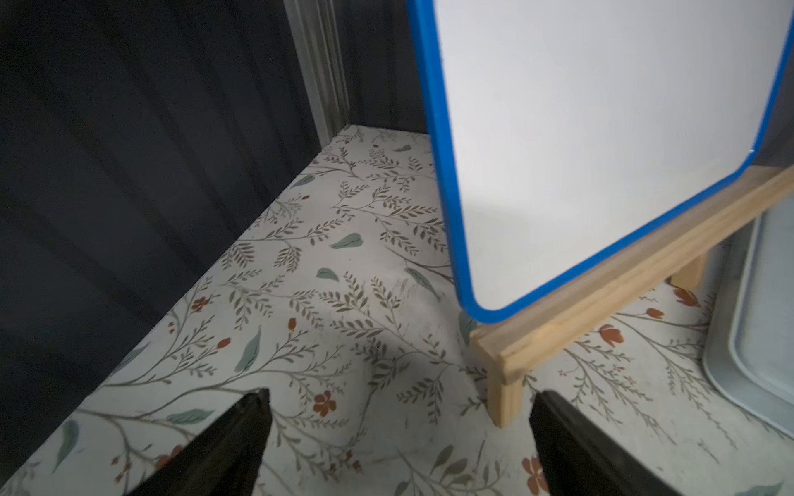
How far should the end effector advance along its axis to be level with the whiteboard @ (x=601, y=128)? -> Approx. 0.054m.
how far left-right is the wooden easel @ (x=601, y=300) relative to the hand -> Best guess: 0.088m to the right.
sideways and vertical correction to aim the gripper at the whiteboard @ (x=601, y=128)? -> Needs 0.080m to the right and 0.078m up to point at the whiteboard @ (x=601, y=128).
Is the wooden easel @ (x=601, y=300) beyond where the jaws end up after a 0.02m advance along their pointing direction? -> yes
